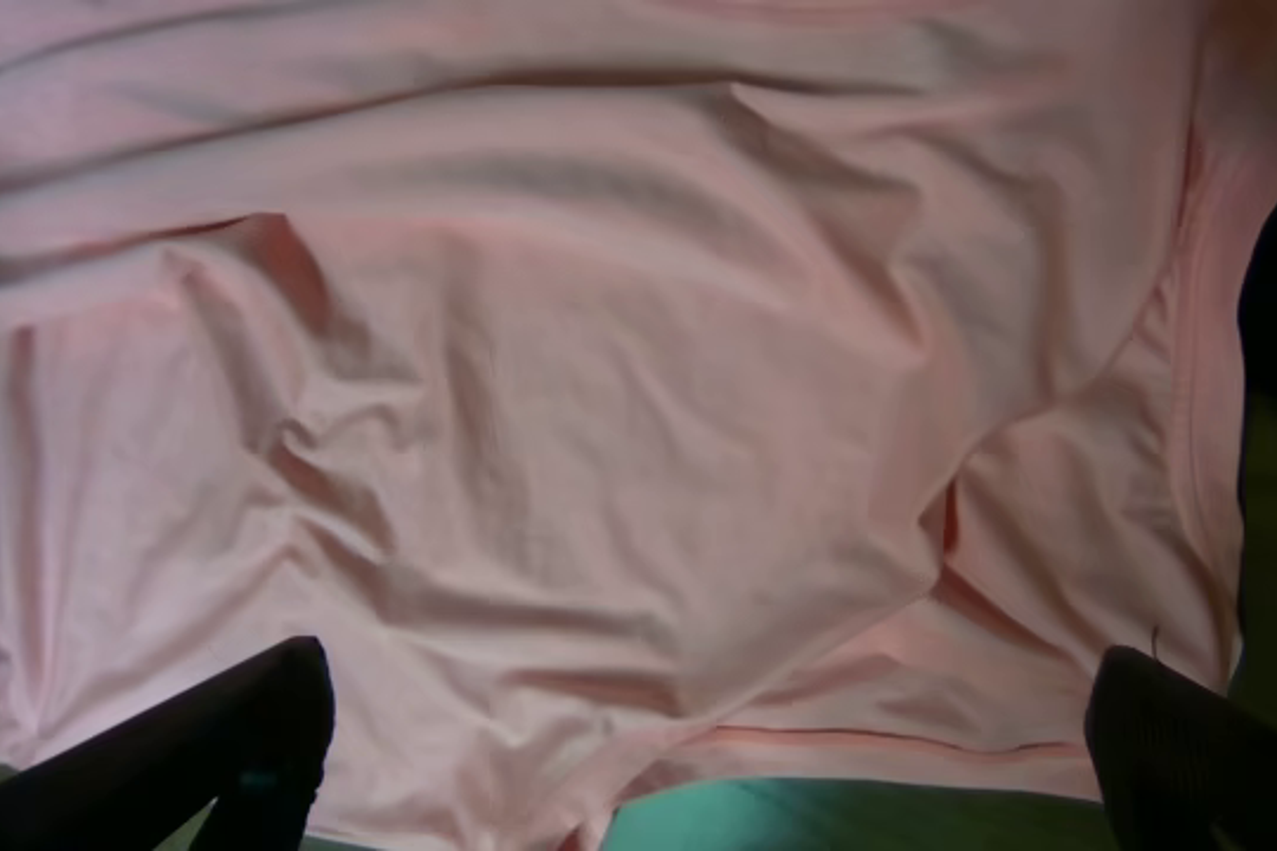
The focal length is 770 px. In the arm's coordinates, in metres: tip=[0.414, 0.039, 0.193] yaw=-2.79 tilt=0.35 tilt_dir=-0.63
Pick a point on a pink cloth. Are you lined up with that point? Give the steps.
Pink cloth: at (608, 353)
Where the gripper would land: (819, 440)
Error right in the picture ≈ -0.084 m
Error up in the picture ≈ 0.032 m
Picture right, in the arm's axes = (cos(yaw), sin(yaw)) = (cos(-2.79), sin(-2.79)) = (-0.939, -0.344)
Picture up, in the arm's axes = (-sin(yaw), cos(yaw)) = (0.344, -0.939)
Move = error right · picture right + error up · picture up = -0.084 · (-0.939, -0.344) + 0.032 · (0.344, -0.939) = (0.090, -0.001) m
New position = tip + move = (0.414, 0.039) + (0.090, -0.001) = (0.504, 0.038) m
Distance to move = √(0.090² + (-0.001)²) = 0.090 m
Lined up (within 0.02 m)? 0.090 ≥ 0.02, so no
